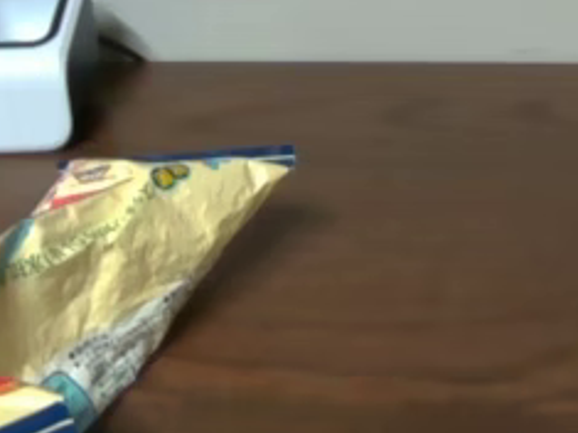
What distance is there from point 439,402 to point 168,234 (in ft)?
0.44

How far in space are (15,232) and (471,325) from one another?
0.20 meters

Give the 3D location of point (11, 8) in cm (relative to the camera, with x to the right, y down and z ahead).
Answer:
(-17.8, -13.5, 52.2)

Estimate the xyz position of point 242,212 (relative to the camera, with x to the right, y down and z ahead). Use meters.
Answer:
(-0.020, -0.002, 0.365)

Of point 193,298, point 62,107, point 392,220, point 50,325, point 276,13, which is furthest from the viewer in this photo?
point 276,13

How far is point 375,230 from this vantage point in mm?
417

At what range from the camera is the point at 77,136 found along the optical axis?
0.53m

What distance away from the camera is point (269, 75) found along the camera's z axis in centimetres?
58.8

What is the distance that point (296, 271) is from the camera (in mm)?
394

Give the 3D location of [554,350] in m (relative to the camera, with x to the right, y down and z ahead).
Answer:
(0.113, 0.057, 0.335)

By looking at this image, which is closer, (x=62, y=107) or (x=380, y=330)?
(x=380, y=330)

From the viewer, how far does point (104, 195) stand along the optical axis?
342mm

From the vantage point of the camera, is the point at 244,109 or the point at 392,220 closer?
the point at 392,220

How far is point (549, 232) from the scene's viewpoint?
1.324 feet

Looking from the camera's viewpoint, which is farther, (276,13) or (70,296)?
(276,13)

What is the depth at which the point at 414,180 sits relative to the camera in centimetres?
45.4

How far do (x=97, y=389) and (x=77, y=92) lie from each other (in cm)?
25.4

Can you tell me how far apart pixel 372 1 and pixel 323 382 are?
1.124ft

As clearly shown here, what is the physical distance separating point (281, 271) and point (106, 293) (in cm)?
9.0

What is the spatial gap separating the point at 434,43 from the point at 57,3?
10.58 inches

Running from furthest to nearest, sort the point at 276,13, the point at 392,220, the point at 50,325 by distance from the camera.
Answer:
1. the point at 276,13
2. the point at 392,220
3. the point at 50,325

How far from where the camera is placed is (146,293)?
34.9 cm

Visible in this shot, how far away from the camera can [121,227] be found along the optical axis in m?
0.34
